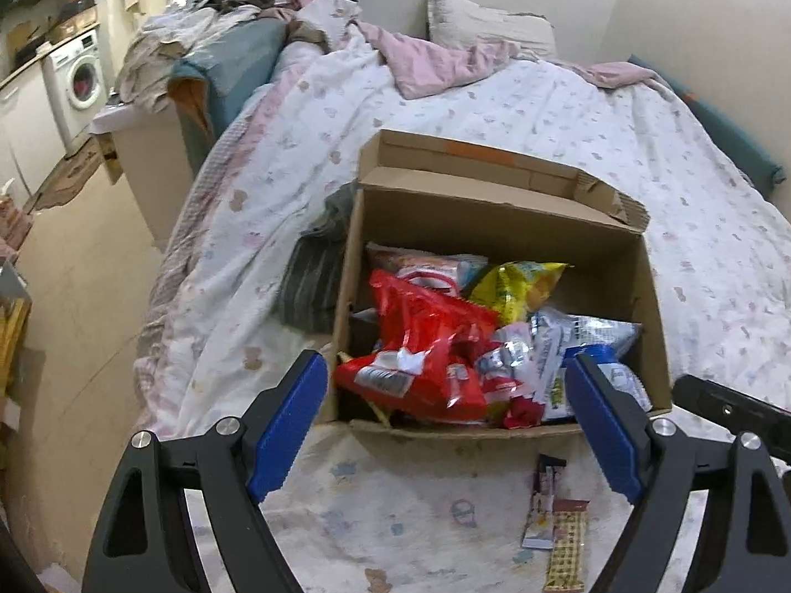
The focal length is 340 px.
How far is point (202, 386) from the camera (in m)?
0.255
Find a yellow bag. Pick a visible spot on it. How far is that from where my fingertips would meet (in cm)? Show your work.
Where the fingertips would meet: at (444, 354), depth ≈ 13.1 cm
Yellow bag: at (515, 284), depth ≈ 29.6 cm
Ahead = object depth - fingertip depth = 29.6 - 13.1 = 16.5 cm
Right of the fingertips ≈ 6.2 cm
Down from the fingertips ≈ -1.8 cm
Straight-line distance = √(ahead² + right² + down²) = √(16.5² + 6.2² + (-1.8)²) = 17.7 cm
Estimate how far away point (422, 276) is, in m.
0.273
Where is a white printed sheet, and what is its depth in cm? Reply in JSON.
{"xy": [609, 132], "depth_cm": 77.4}
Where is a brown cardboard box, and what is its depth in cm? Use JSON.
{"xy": [499, 220], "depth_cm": 30.2}
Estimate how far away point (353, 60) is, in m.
0.600
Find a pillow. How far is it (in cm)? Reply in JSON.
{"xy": [487, 24], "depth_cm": 122.5}
